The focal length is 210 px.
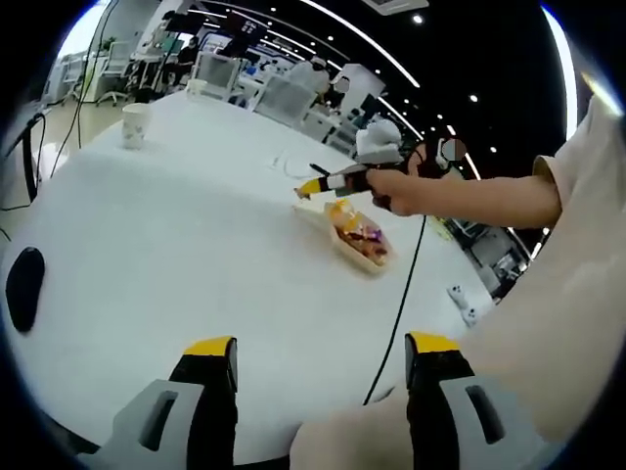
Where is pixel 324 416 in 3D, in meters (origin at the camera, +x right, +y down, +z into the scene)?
(0.008, 0.201, 0.175)

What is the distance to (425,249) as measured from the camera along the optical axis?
32.48 inches

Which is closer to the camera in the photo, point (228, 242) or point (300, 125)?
point (228, 242)

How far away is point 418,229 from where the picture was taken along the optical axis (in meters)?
0.98

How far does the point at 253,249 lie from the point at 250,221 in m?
0.06

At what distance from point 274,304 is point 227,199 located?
207mm

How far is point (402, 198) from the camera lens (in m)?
0.30

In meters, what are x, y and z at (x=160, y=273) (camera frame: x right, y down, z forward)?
(-0.181, 0.038, 0.188)

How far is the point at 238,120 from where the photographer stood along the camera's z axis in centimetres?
67.5

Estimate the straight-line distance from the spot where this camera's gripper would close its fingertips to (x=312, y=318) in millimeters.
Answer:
158

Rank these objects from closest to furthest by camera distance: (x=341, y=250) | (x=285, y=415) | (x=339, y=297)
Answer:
1. (x=285, y=415)
2. (x=339, y=297)
3. (x=341, y=250)

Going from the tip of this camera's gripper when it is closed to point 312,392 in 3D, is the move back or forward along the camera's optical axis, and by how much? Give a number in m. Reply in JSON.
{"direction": "forward", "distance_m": 0.069}

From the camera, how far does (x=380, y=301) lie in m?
0.39

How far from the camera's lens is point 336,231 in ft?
1.43

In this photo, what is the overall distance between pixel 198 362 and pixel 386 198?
0.34 m

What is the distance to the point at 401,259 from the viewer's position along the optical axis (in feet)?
1.92

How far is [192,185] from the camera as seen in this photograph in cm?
31.0

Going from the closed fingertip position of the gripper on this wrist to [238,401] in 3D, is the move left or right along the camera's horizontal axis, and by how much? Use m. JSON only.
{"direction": "left", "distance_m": 0.075}

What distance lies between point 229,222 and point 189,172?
147 millimetres

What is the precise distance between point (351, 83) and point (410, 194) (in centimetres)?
611.5

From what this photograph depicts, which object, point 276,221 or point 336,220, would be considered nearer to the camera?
point 276,221

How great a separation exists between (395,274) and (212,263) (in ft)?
1.39

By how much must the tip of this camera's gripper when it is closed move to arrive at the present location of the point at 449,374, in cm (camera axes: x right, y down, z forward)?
(5.6, 0.4, -6.6)

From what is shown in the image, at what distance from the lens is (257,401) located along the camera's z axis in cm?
15.6

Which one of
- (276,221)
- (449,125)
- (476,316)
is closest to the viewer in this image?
(276,221)

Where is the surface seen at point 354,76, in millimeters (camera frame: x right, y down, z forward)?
(1029, -4575, 4386)

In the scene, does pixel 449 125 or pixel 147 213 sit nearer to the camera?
pixel 147 213
